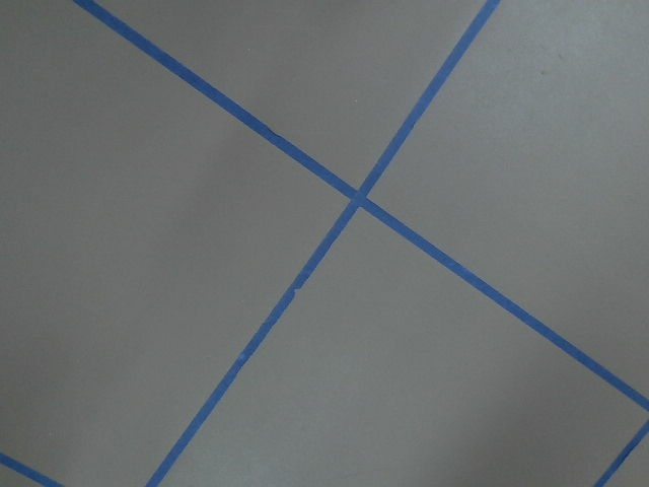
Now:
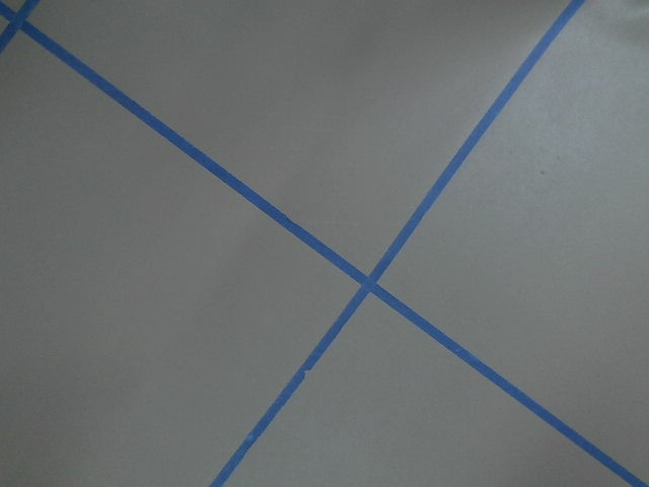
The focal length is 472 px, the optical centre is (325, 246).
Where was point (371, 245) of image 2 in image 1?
[360, 156]
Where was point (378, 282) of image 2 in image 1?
[368, 196]
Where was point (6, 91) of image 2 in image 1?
out of view
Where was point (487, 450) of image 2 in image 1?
[479, 362]
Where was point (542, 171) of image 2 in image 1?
[542, 72]
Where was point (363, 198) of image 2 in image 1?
[350, 105]
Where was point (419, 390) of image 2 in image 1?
[411, 305]
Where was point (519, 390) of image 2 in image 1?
[512, 302]
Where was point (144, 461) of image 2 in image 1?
[136, 383]
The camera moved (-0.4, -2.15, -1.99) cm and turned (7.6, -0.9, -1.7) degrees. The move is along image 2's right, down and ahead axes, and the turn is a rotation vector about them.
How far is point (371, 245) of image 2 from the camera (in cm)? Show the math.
In image 1: (360, 156)
Lens distortion: small
Corrected for the turn = (360, 156) rotated by (-7.6, 0.9, 1.7) degrees = (369, 221)
Disparity in y = 221 - 245 = -24 px
Pixels from centre = 221 - 246 = -25 px
Depth = (focal length · move down - pixels from centre · move ahead) / disparity = (472 · (-2.15) - (-25) · (-1.99)) / (-24) = (-1014.8 - 49.75) / (-24) = -1064.55 / (-24) = 44.4 cm
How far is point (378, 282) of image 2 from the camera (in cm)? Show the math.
In image 1: (368, 196)
Lens distortion: small
Corrected for the turn = (368, 196) rotated by (-7.6, 0.9, 1.7) degrees = (376, 260)
Disparity in y = 260 - 282 = -22 px
Pixels from centre = 260 - 246 = 14 px
Depth = (focal length · move down - pixels from centre · move ahead) / disparity = (472 · (-2.15) - 14 · (-1.99)) / (-22) = (-1014.8 - (-27.86)) / (-22) = -986.94 / (-22) = 44.9 cm
